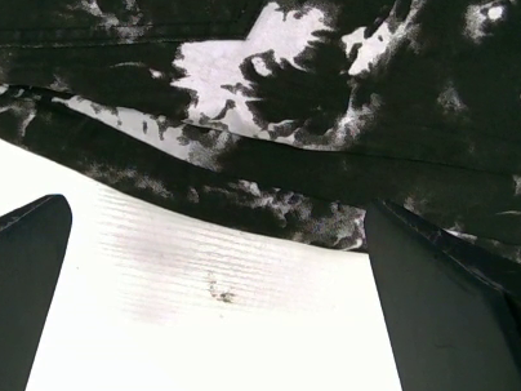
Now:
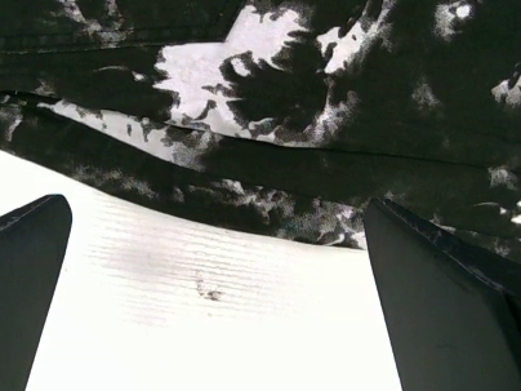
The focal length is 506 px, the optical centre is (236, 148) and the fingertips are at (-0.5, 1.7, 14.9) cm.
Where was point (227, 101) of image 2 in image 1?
[247, 101]
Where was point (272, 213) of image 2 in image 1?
[289, 216]
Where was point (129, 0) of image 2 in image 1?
out of view
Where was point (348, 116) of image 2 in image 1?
[371, 119]
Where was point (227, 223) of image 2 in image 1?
[242, 225]
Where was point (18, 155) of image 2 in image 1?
[31, 150]
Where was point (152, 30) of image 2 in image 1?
[171, 26]
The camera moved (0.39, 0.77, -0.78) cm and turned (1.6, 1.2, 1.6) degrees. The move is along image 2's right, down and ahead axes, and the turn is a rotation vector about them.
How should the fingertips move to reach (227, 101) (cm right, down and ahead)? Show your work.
Match in image 1: (247, 101)
Lens distortion: small
With the camera's turn undone = (247, 101) rotated by (-1.6, -1.2, -1.6) degrees = (235, 115)
Parallax in y = 115 - 101 = 14 px
Pixels from centre = 115 - 148 = -33 px
Depth = (focal length × move down - pixels from centre × move ahead) / parallax = (506 × 0.77 - (-33) × (-0.78)) / 14 = (389.62 - 25.74) / 14 = 363.88 / 14 = 26.0 cm
Right of the camera = (x - centre x) × depth / focal length = (227 - 236) × 26.0 / 506 = -0.5 cm
Down from the camera = (y - centre y) × depth / focal length = (101 - 148) × 26.0 / 506 = -2.4 cm
Offset = (right, down, depth) - fingertips = (-0.5, -2.4, 26.0) - (-0.5, 1.7, 14.9) = (0.0, -4.1, 11.1) cm
If I closed now, would that point be between the fingertips? no
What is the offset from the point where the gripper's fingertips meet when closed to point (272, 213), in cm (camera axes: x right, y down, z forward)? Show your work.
Match in image 1: (289, 216)
Lens distortion: small
With the camera's turn undone = (289, 216) rotated by (-1.6, -1.2, -1.6) degrees = (281, 229)
Parallax in y = 229 - 213 = 16 px
Pixels from centre = 229 - 148 = 81 px
Depth = (focal length × move down - pixels from centre × move ahead) / parallax = (506 × 0.77 - 81 × (-0.78)) / 16 = (389.62 - (-63.18)) / 16 = 452.8 / 16 = 28.3 cm
Right of the camera = (x - centre x) × depth / focal length = (272 - 236) × 28.3 / 506 = 2.0 cm
Down from the camera = (y - centre y) × depth / focal length = (213 - 148) × 28.3 / 506 = 3.6 cm
Offset = (right, down, depth) - fingertips = (2.0, 3.6, 28.3) - (-0.5, 1.7, 14.9) = (2.5, 1.9, 13.4) cm
If I closed now, would that point be between the fingertips? no
